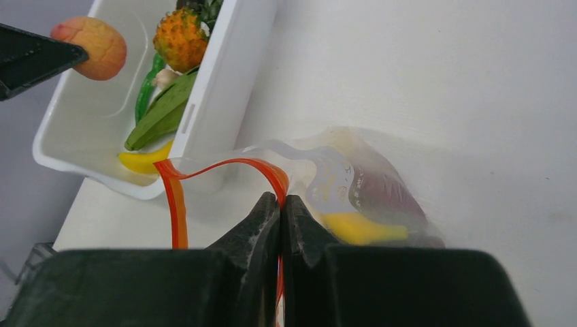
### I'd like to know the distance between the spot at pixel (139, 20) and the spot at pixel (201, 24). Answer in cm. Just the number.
16.7

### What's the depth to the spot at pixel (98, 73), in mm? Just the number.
318

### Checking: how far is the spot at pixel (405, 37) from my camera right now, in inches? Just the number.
17.0

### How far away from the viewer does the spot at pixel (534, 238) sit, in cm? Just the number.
31.4

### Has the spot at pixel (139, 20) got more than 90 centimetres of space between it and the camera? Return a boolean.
False

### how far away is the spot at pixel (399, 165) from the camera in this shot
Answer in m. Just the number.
0.388

